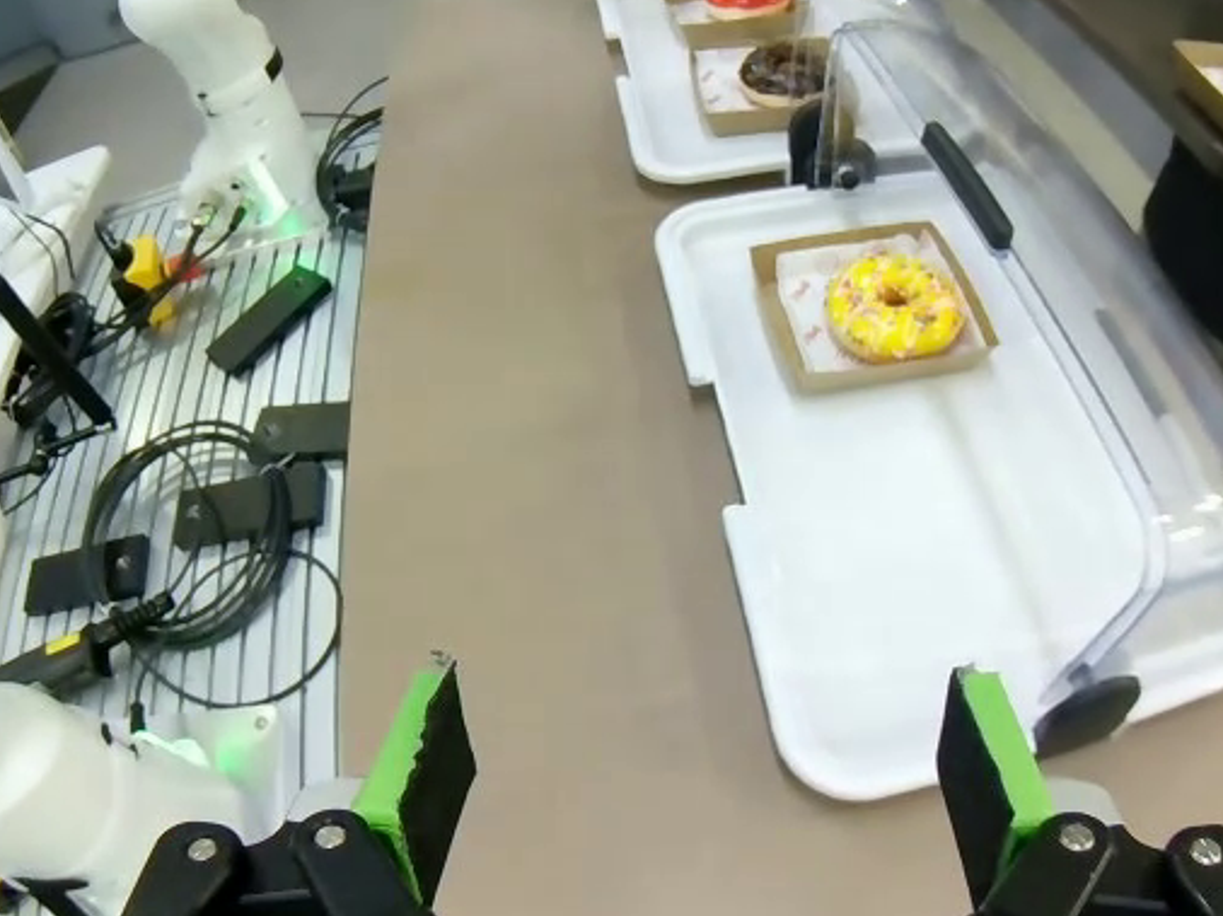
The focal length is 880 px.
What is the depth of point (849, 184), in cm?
64.9
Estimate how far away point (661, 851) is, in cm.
41.7
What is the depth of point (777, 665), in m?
0.449
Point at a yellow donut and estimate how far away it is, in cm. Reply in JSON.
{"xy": [893, 312], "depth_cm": 57.4}
